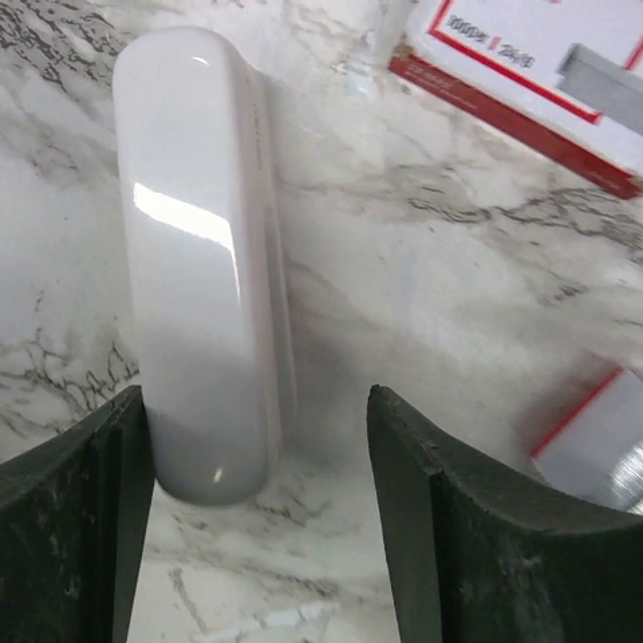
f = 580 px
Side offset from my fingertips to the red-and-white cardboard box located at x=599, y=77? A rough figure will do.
About 7 centimeters to the right.
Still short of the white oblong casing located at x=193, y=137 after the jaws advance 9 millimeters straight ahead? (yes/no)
Yes
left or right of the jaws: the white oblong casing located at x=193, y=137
I'm going with left.
